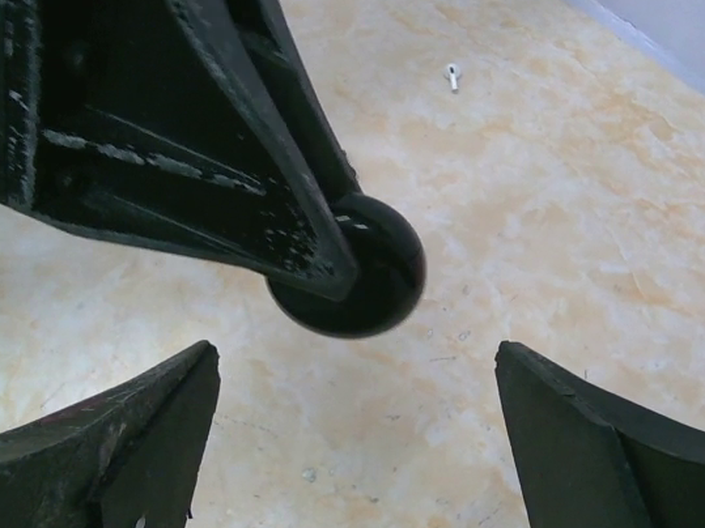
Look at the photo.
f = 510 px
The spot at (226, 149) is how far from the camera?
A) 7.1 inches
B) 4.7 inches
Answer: B)
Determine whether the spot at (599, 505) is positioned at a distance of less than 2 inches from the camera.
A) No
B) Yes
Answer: A)
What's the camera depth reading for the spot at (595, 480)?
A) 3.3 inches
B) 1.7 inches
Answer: A)
